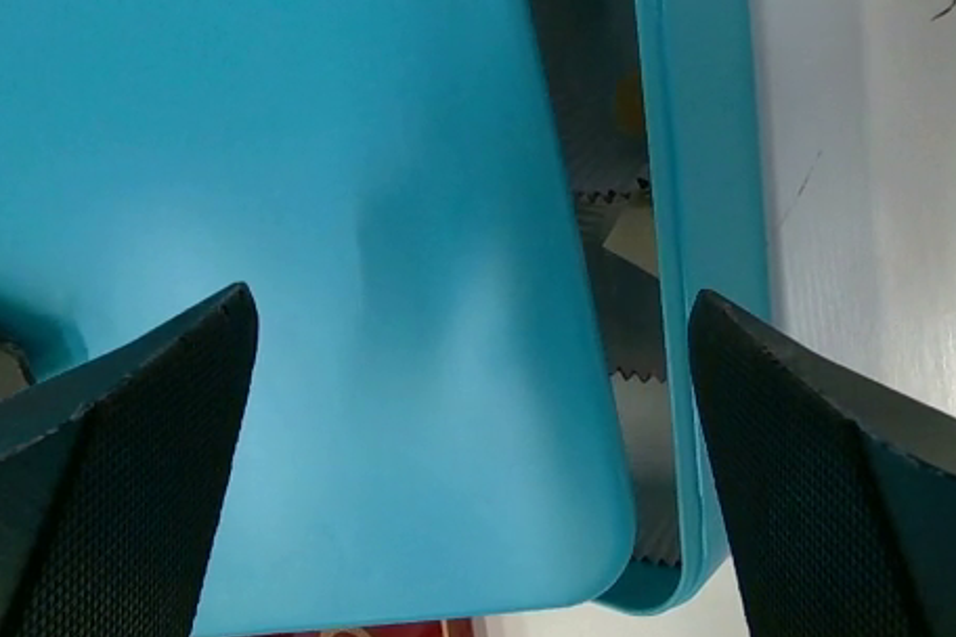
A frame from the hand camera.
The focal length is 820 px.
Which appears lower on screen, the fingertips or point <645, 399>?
point <645, 399>

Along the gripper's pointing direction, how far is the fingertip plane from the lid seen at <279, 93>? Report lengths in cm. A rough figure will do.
6

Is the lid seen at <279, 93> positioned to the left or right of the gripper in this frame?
left

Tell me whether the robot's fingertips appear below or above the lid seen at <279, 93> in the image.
below

